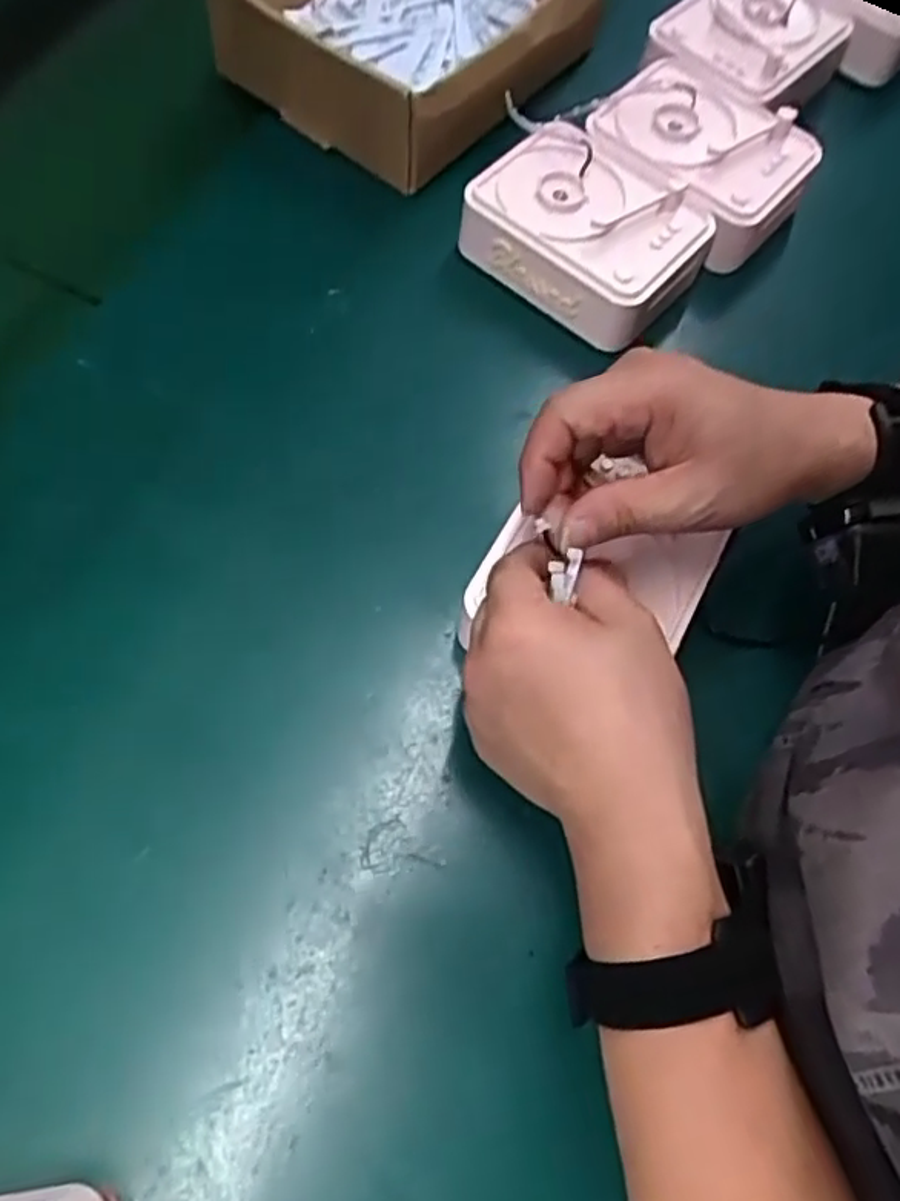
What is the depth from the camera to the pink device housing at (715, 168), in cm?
54.5
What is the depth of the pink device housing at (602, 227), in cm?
51.7
